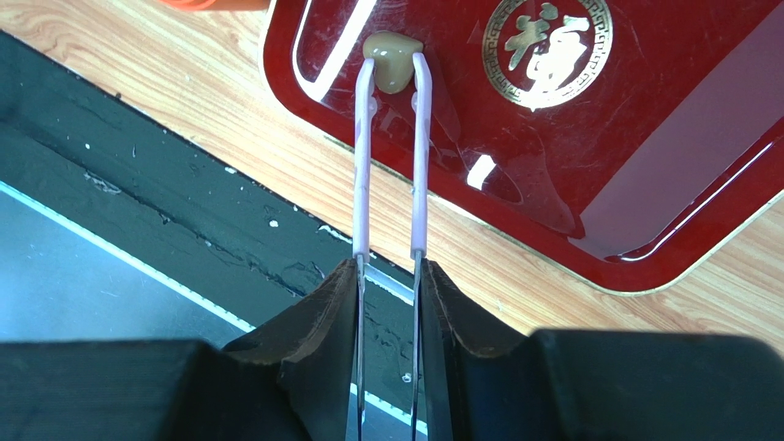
How far left or right of the fingertips is the glossy dark red tray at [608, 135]? Roughly is fine.
11 cm right
Say the depth of the glossy dark red tray. Roughly is fine.
19 cm
